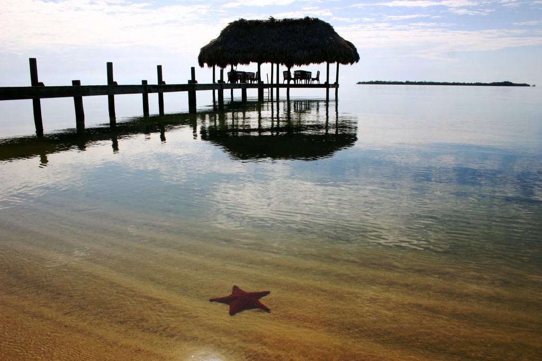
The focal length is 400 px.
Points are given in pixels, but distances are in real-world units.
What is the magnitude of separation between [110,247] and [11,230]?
1249 mm

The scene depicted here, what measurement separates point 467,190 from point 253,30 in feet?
79.6

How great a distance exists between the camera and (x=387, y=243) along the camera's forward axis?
3.71m

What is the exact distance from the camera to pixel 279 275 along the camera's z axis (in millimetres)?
3109

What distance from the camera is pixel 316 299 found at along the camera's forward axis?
278 cm

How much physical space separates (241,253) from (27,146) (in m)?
8.19

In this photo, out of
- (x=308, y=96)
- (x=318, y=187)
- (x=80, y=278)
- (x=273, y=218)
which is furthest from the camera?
(x=308, y=96)

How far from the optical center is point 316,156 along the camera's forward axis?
25.9 feet

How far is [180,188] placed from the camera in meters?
5.55

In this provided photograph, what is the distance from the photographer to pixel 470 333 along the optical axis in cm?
243

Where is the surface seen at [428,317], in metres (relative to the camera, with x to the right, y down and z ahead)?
(1.02, 0.89, 2.59)

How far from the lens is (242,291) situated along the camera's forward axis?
2787 millimetres

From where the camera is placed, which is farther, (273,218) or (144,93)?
(144,93)

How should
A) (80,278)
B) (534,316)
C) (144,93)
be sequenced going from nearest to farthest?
(534,316) → (80,278) → (144,93)

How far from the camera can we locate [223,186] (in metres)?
5.65

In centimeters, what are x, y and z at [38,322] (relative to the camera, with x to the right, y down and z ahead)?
(-146, 89, 251)

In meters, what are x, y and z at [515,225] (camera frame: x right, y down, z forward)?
(2.53, 0.47, 4.13)

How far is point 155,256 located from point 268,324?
137 cm

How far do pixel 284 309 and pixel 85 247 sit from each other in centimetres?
201

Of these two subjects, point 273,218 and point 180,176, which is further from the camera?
point 180,176

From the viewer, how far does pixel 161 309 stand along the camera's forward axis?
2662mm

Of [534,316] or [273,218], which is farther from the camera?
[273,218]

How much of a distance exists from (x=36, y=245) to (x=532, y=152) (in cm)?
914
